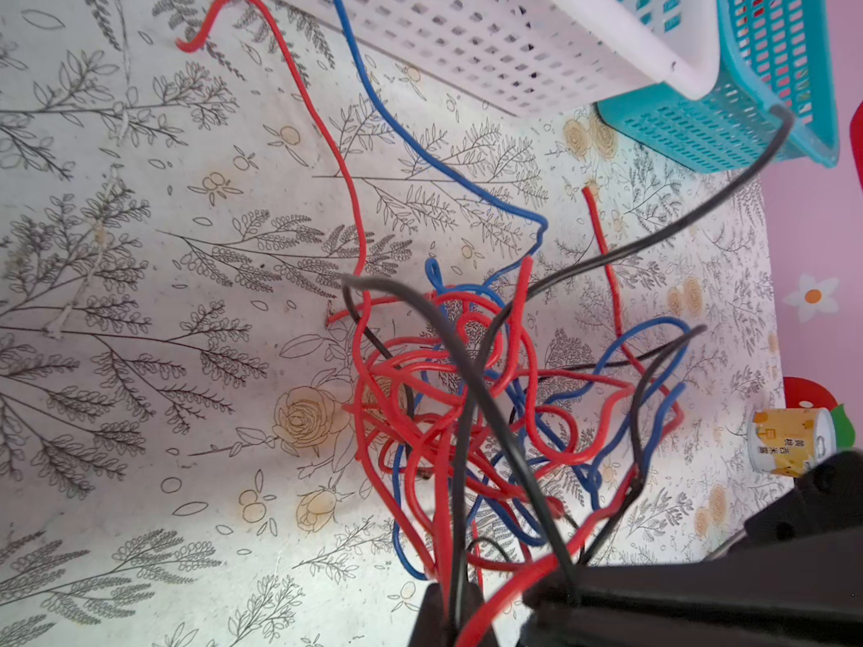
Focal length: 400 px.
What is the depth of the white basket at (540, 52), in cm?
21.2
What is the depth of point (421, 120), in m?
0.230
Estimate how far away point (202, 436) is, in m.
0.160
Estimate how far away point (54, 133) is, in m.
0.141
